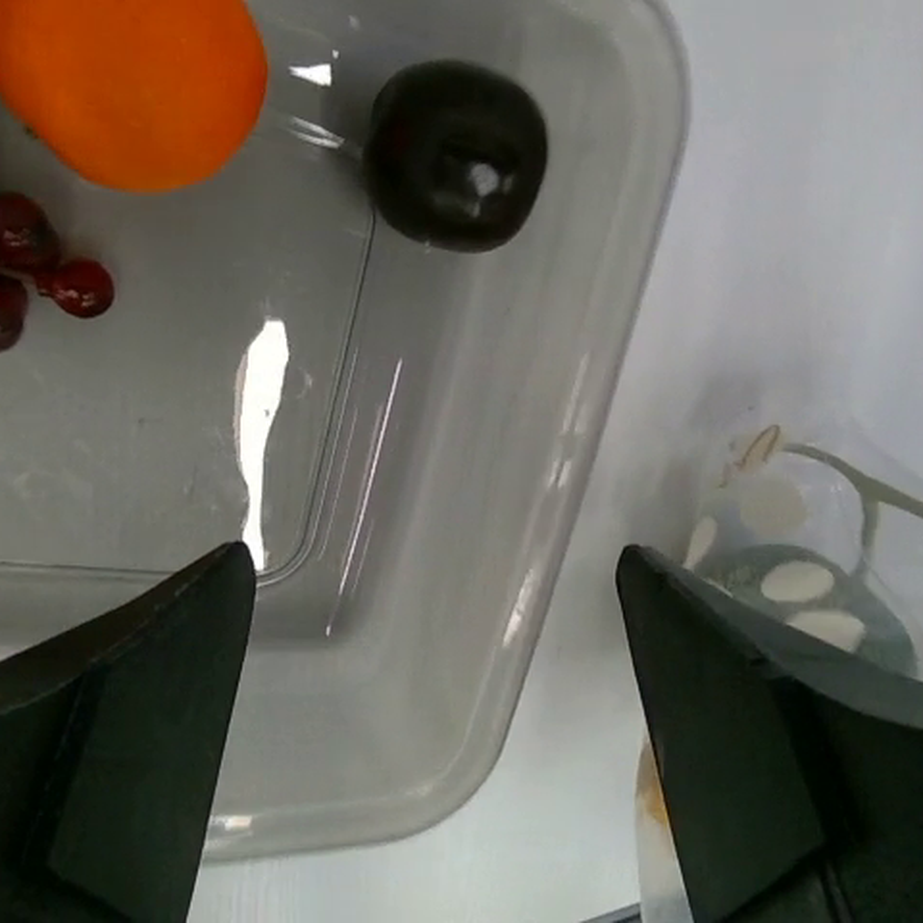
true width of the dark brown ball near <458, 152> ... 6.1cm
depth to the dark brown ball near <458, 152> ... 24.7cm
